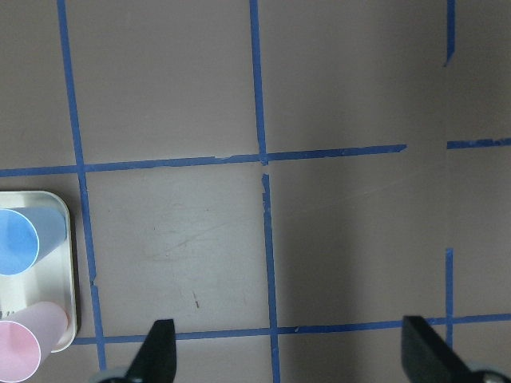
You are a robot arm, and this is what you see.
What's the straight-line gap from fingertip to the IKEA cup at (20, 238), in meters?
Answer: 0.438 meters
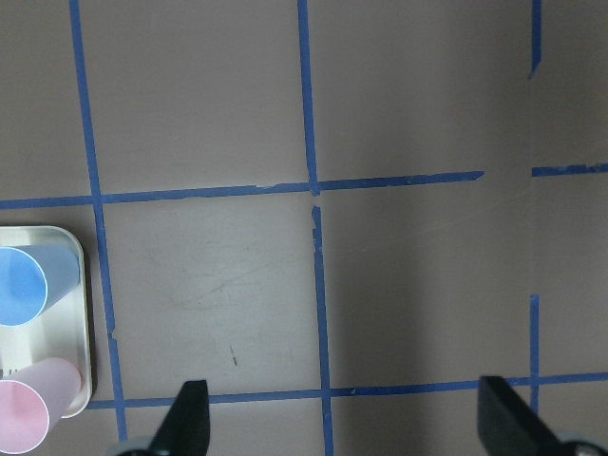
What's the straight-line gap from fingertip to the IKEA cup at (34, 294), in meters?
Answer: 0.439 meters
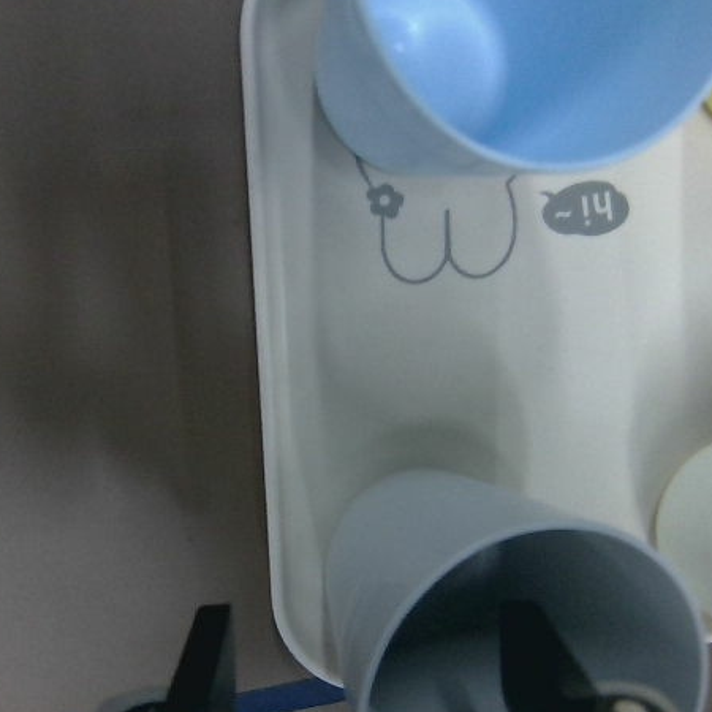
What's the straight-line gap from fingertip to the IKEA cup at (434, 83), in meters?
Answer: 0.152 meters
